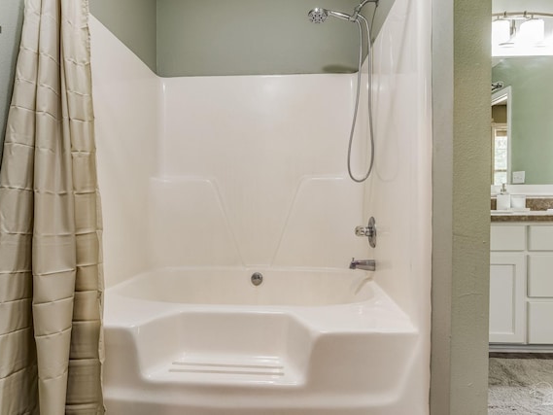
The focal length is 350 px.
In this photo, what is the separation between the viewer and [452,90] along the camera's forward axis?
99 centimetres

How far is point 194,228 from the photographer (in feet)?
7.44

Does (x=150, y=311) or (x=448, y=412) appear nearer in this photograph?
(x=448, y=412)

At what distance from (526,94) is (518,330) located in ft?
5.54

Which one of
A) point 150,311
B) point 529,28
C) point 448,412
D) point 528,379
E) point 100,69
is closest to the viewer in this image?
point 448,412

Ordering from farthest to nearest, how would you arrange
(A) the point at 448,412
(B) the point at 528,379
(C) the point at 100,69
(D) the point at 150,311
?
(B) the point at 528,379
(C) the point at 100,69
(D) the point at 150,311
(A) the point at 448,412

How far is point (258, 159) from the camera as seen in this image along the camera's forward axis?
2265 millimetres

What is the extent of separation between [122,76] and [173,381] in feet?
4.83

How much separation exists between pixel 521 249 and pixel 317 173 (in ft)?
4.38

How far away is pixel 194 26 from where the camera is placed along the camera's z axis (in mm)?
2294

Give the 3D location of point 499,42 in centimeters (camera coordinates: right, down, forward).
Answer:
(158, -117, 252)

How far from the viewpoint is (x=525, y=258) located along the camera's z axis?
2193 millimetres

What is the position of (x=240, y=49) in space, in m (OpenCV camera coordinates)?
(-0.23, -1.02, 2.28)

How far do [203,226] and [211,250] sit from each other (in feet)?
0.52

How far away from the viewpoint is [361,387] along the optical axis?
1.12 meters

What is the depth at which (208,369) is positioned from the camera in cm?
117

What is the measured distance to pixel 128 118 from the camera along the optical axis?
1.87 m

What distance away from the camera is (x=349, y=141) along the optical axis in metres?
2.07

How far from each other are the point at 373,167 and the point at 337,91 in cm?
65

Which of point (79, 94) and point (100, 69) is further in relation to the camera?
point (100, 69)

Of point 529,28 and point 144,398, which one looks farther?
point 529,28

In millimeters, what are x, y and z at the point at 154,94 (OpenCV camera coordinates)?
(-768, -706, 2209)

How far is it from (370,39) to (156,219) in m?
1.65
